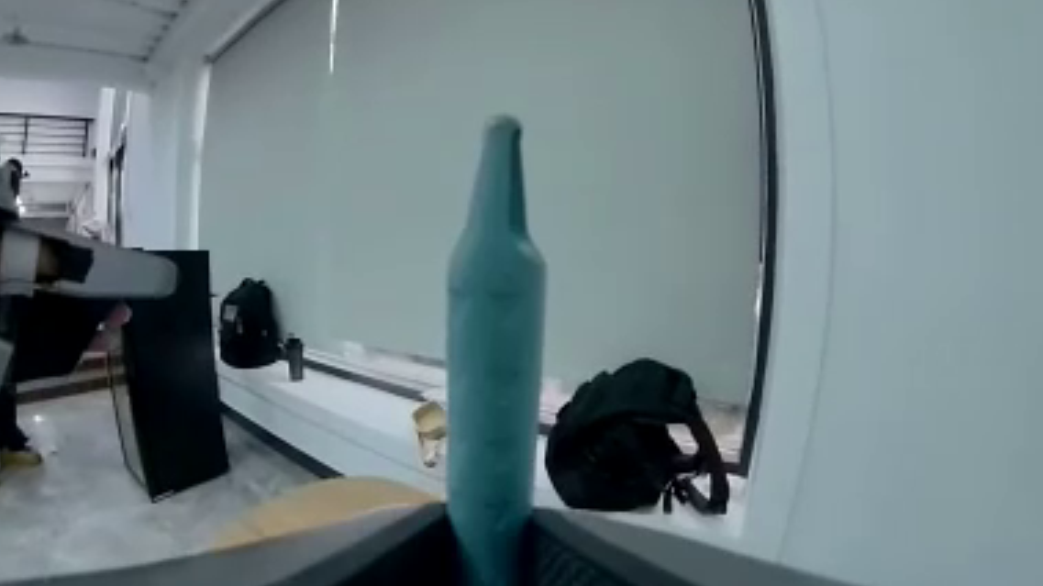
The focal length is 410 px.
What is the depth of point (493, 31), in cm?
123.3
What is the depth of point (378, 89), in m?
1.546
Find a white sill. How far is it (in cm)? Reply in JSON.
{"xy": [353, 427], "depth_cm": 153.2}
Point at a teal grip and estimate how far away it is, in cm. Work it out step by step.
Pixel: (493, 270)
Endpoints: (448, 376), (536, 379)
Apparent size = √((536 - 448)² + (379 - 376)²) = 88 px
True size ≈ 2.1 cm
Distance = focal length · true size / apparent size = 410 · 2.1 / 88 = 9.8 cm
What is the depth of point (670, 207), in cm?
102.2
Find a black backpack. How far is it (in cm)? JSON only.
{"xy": [249, 339], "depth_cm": 210.9}
